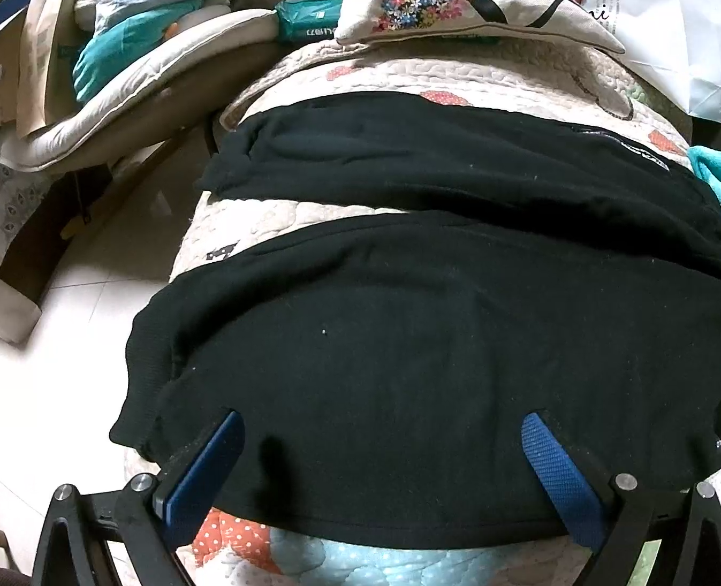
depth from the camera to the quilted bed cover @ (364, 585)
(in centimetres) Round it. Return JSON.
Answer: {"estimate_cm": 9}
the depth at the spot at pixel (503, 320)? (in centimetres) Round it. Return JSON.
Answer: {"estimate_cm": 14}
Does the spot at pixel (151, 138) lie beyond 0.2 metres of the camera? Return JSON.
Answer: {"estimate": true}
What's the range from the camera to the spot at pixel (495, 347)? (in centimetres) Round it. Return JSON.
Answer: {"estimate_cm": 13}
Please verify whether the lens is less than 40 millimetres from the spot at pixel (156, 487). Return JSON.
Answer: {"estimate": false}
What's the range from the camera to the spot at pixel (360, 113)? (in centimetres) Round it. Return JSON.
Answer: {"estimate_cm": 25}
